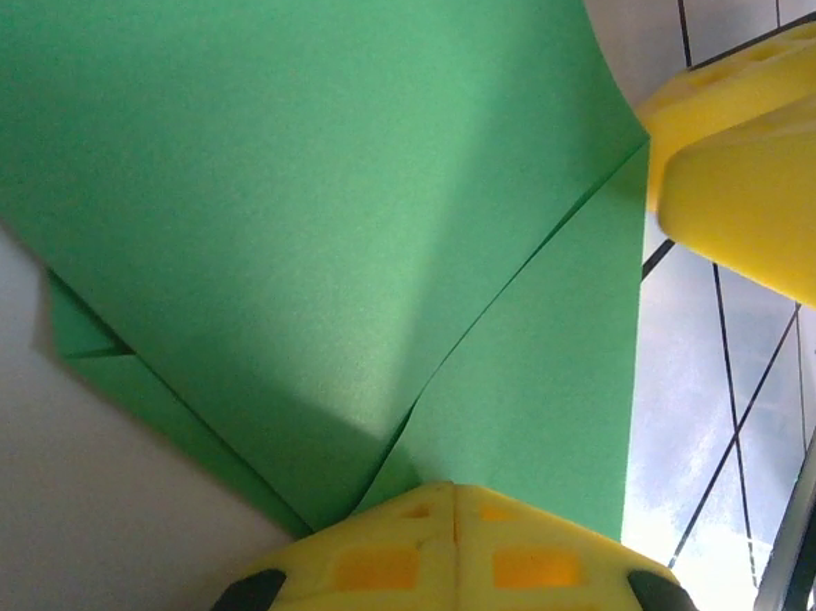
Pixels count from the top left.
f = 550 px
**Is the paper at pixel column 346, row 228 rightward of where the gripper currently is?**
no

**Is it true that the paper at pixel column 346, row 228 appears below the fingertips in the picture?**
no

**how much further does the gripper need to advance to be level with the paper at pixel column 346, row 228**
0.8 cm

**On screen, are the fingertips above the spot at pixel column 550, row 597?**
yes

